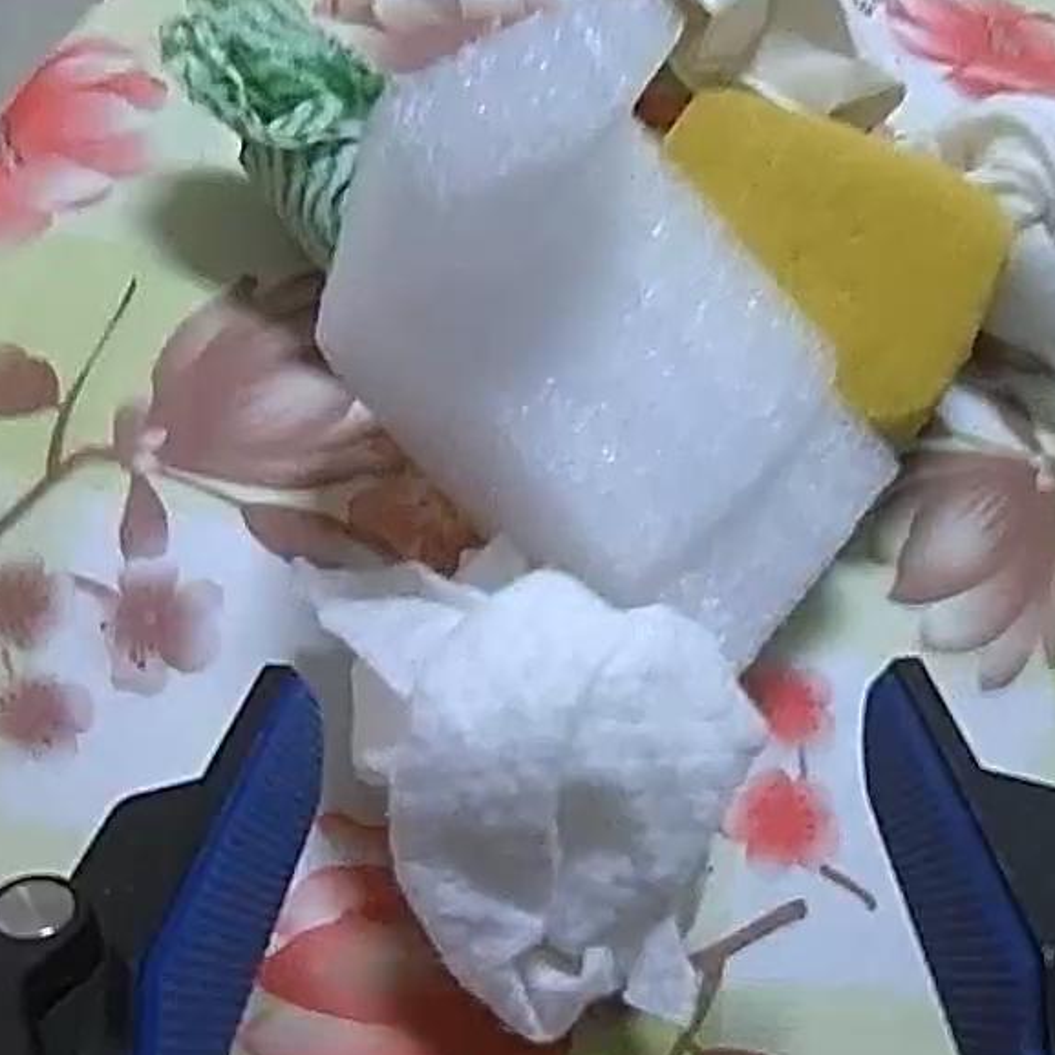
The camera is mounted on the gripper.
> narrower than 60 mm, the crumpled tissue? Reply YES or NO.
YES.
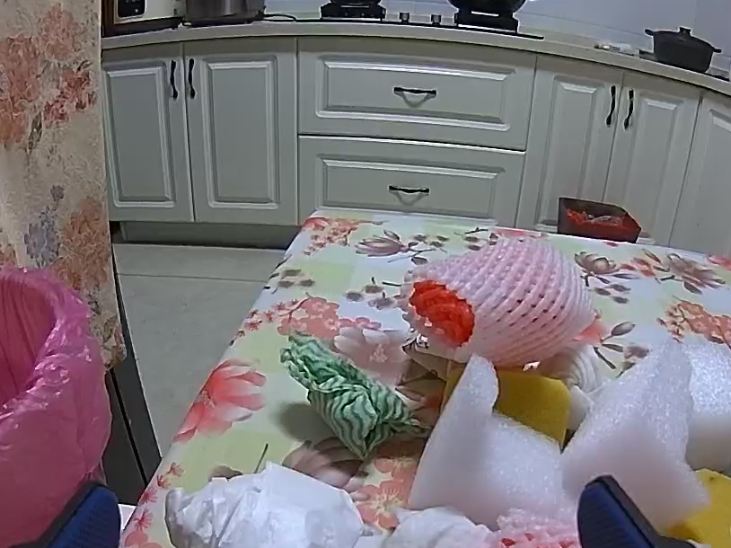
> narrower than 10 mm, the green wrapper? Reply YES or NO.
NO.
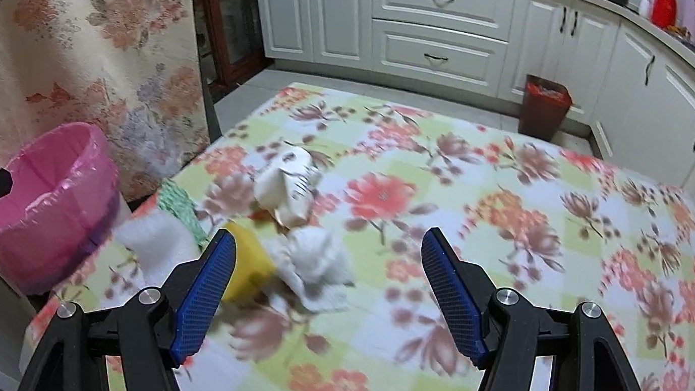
> narrower than 100 mm, the crushed white paper cup? Reply YES or NO.
YES.
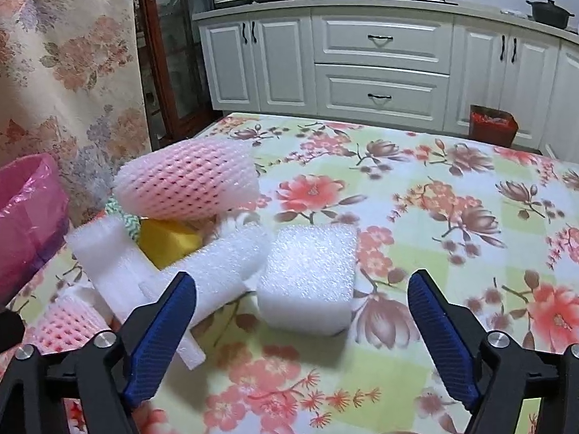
> narrower than 98 mm, the white foam block? Reply YES or NO.
YES.
